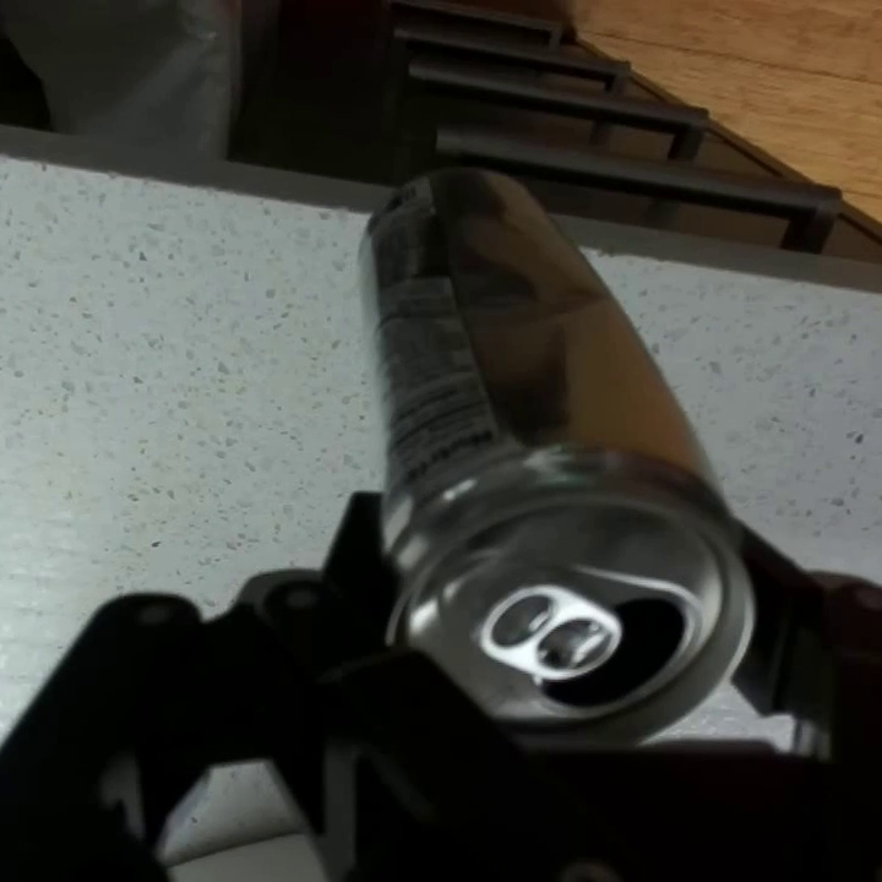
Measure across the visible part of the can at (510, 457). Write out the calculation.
Real size ≈ 5.0 cm
Edge pixels: (386, 467), (697, 444)
Size in the image = √((697 − 386)² + (467 − 444)²) = 312 px
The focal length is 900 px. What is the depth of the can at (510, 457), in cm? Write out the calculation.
Depth = focal length × real size / size in the image = 900 × 5.0 / 312 = 14.4 cm
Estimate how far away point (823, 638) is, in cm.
11.2
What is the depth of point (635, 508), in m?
0.133
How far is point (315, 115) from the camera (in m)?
0.509
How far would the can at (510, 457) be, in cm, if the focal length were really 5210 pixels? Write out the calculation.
Depth = focal length × real size / size in the image = 5210 × 5.0 / 312 = 83.5 cm
